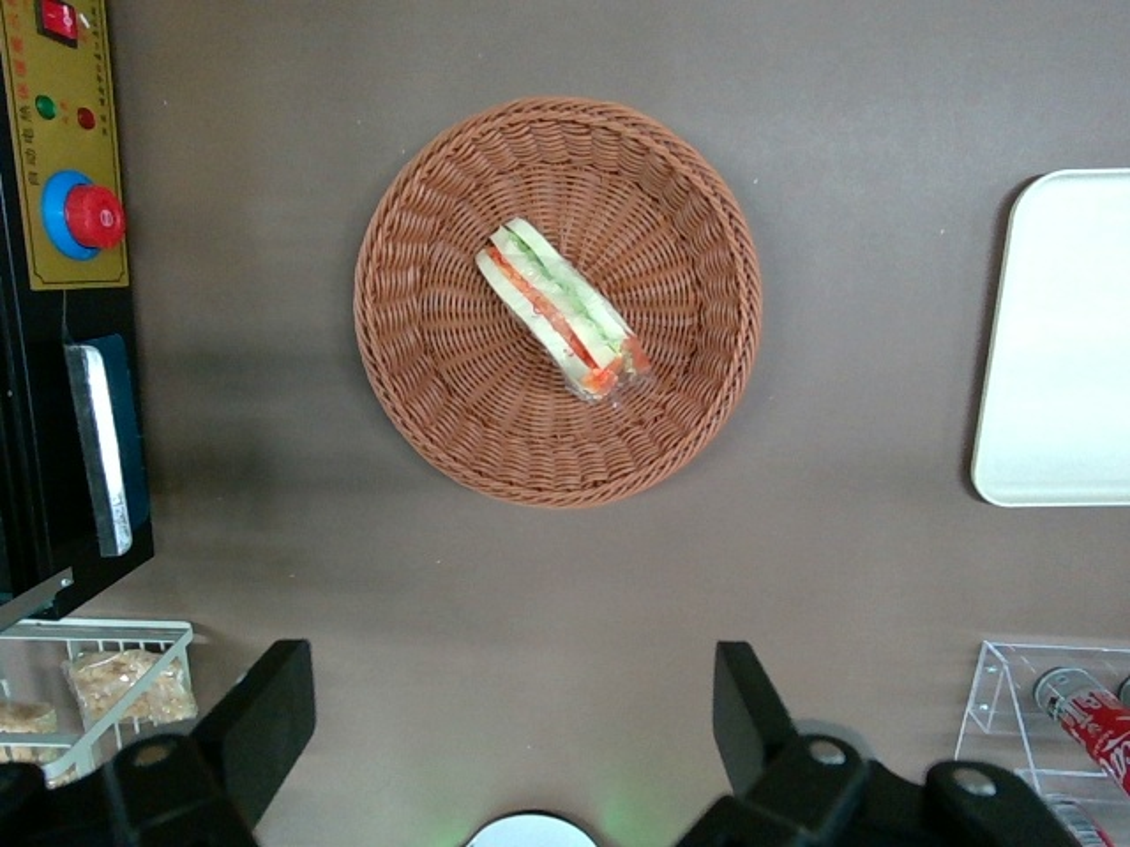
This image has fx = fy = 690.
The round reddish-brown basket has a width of 11.5 inches.
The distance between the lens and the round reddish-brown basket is 20.0 inches.
